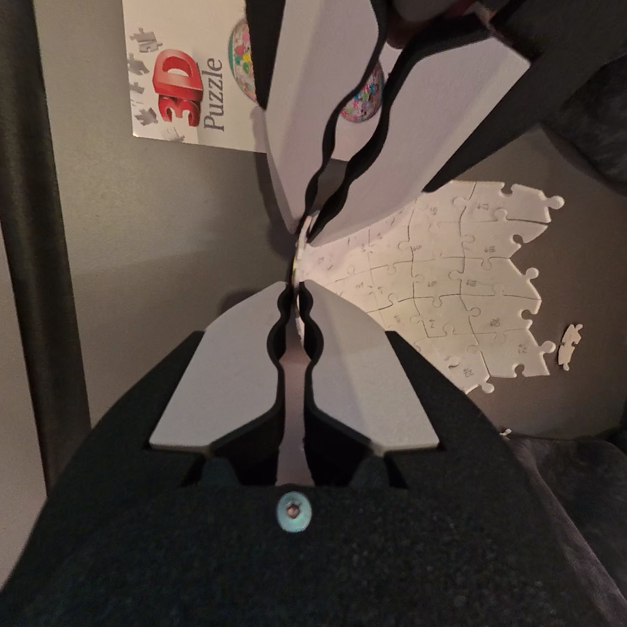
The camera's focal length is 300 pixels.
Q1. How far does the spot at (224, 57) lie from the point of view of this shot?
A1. 147 mm.

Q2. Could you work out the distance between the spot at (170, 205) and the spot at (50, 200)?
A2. 52 mm.

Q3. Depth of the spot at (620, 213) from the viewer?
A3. 304 mm.

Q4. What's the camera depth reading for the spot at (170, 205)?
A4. 150 mm.

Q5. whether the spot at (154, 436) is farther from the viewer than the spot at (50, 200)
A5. Nope.

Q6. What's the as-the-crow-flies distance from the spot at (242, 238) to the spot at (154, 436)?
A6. 126 mm.

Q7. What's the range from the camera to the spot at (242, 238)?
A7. 168 mm.

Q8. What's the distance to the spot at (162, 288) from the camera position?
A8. 156 mm.

